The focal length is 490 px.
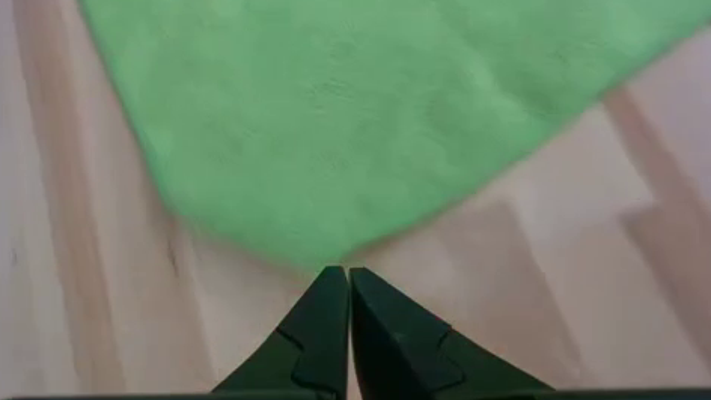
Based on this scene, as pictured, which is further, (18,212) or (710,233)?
(18,212)

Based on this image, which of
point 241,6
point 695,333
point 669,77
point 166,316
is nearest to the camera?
point 695,333

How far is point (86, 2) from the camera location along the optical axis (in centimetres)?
26.7

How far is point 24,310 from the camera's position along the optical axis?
230 mm

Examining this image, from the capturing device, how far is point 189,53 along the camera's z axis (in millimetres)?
240

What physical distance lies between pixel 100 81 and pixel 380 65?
0.495ft

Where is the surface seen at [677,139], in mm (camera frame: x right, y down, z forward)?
(111, -21, 179)

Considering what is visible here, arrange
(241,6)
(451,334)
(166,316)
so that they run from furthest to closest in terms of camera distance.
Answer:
(241,6) → (166,316) → (451,334)

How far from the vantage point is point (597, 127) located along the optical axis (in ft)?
0.61

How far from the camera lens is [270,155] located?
216 mm

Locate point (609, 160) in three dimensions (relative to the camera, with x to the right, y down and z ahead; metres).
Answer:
(0.090, -0.014, 0.183)

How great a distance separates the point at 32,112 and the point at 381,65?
19.6 centimetres

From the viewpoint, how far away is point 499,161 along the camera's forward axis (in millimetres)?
191

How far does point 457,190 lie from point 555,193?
0.03 meters

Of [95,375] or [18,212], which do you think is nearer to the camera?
[95,375]

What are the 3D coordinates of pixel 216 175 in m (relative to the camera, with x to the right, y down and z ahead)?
(-0.064, -0.011, 0.220)

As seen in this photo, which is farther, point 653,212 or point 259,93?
point 259,93

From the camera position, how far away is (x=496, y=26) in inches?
8.06

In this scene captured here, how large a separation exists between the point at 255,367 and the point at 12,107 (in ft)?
0.93

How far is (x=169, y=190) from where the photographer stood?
22.5 cm

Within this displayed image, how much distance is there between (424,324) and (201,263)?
0.510 ft

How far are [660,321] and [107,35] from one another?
0.925ft

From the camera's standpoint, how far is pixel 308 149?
0.696 ft
